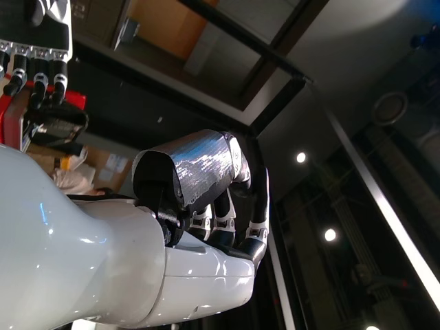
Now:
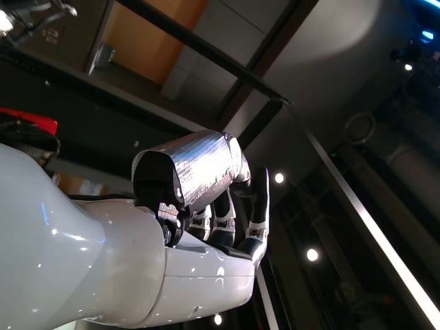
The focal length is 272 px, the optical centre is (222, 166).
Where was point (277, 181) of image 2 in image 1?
[299, 160]
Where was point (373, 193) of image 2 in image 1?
[399, 177]
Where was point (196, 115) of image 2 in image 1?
[219, 91]
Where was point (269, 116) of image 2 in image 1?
[291, 95]
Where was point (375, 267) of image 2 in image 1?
[394, 251]
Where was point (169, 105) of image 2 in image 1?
[192, 81]
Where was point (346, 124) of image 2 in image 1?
[374, 103]
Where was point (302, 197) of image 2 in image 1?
[323, 178]
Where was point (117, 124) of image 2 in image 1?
[141, 100]
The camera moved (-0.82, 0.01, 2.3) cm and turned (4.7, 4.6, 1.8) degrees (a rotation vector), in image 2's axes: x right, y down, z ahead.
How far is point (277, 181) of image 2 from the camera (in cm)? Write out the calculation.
Same point in image 1: (299, 160)
Lens distortion: small
Without the rotation = (299, 160) rotated by (-4.7, -4.6, -1.8) degrees = (276, 180)
Disparity in x = 276 − 277 = -1 px, too small to triangulate
Depth by eye ≈ 391.4 cm
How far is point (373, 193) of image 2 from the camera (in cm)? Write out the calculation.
Same point in image 1: (399, 177)
Lens distortion: small
Without the rotation = (399, 177) rotated by (-4.7, -4.6, -1.8) degrees = (371, 193)
Disparity in x = 371 − 373 = -2 px, too small to triangulate
Depth by eye ≈ 301.4 cm
